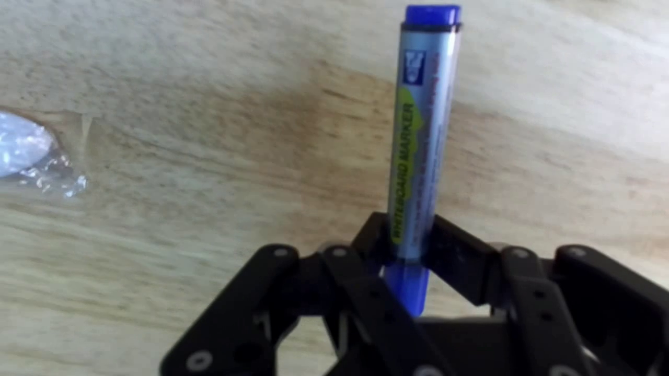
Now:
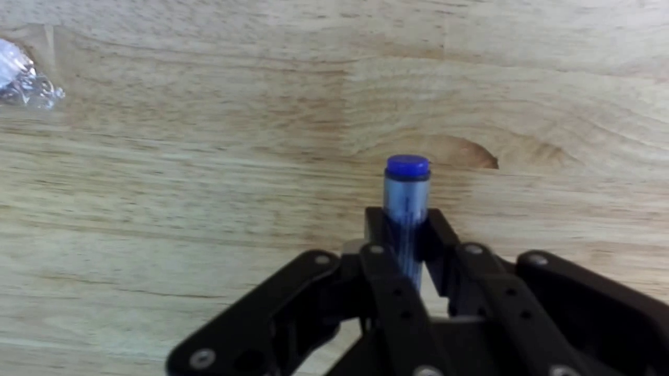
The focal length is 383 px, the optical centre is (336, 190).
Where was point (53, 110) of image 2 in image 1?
[68, 194]
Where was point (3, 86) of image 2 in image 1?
[21, 169]
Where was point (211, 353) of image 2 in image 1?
on the gripper
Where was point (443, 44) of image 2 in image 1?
[470, 197]
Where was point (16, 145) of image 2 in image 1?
[16, 221]
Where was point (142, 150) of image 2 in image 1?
[158, 244]
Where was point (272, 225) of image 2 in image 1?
hidden
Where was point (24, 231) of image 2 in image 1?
[0, 305]
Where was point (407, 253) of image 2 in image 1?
moved
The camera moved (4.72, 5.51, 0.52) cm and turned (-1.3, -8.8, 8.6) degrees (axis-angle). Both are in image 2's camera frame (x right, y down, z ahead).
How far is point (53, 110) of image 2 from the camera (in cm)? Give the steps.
Same point in image 1: (68, 194)
Lens distortion: small
Without the rotation = (68, 194) rotated by (1.3, 8.8, -8.6) degrees = (150, 218)
Disparity in y = 218 − 110 = 108 px
Pixels from centre = 218 − 190 = 28 px
Depth = (focal length × move down − pixels from centre × move ahead) / disparity = (383 × 5.51 − 28 × 0.52) / 108 = (2110.33 − 14.56) / 108 = 2095.77 / 108 = 19.4 cm
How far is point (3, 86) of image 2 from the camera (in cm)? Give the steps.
Same point in image 1: (21, 169)
Lens distortion: small
Without the rotation = (21, 169) rotated by (1.3, 8.8, -8.6) degrees = (109, 201)
Disparity in y = 201 − 86 = 115 px
Pixels from centre = 201 − 190 = 11 px
Depth = (focal length × move down − pixels from centre × move ahead) / disparity = (383 × 5.51 − 11 × 0.52) / 115 = (2110.33 − 5.72) / 115 = 2104.61 / 115 = 18.3 cm
